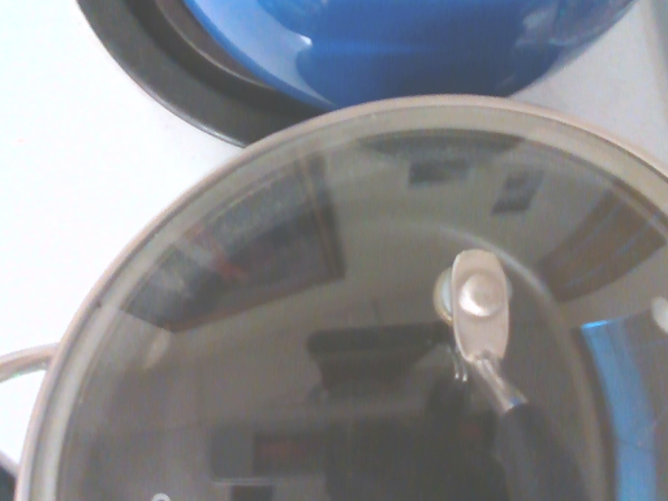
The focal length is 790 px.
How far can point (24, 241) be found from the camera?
0.26 meters

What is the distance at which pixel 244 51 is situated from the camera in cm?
21.5

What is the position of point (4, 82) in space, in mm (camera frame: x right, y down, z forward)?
(-108, -55, 259)

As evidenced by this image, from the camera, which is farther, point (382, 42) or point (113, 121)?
point (113, 121)

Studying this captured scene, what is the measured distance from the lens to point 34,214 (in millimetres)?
262

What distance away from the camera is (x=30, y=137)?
26.1 centimetres

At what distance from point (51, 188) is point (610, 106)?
7.81 inches

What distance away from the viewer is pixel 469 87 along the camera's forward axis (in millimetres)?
211

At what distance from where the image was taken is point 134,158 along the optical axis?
0.873 ft

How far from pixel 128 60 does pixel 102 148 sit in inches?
1.21

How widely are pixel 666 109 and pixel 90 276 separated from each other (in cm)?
21.1

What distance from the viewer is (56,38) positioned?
0.26 meters

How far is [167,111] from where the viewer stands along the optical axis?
26.7 centimetres

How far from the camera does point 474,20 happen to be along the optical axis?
0.20m

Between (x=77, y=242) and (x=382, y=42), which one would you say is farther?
(x=77, y=242)

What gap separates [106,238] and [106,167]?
0.079 ft

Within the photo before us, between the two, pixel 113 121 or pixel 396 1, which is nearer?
pixel 396 1

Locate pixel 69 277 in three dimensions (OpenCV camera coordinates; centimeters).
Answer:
(-8.8, 0.9, 26.4)

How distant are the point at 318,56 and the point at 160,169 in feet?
0.28

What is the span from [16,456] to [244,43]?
0.15 meters

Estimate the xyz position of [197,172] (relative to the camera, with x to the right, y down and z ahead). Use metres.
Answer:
(-0.047, -0.027, 0.269)
